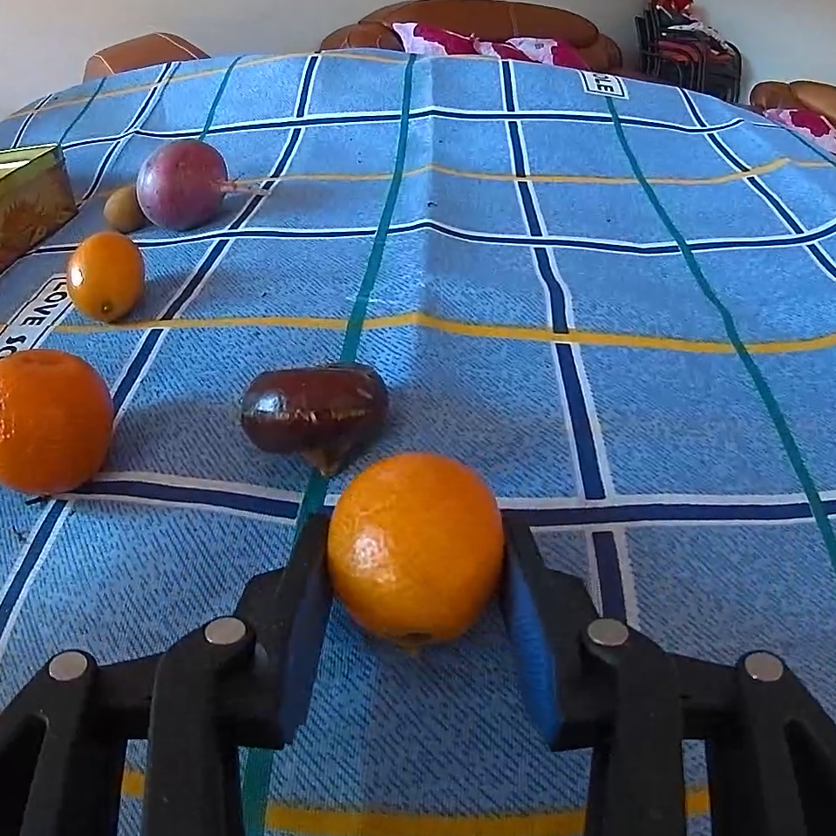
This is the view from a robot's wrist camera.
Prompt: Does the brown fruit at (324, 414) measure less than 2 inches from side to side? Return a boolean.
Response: true

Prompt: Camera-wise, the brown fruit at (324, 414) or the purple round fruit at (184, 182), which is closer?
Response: brown fruit

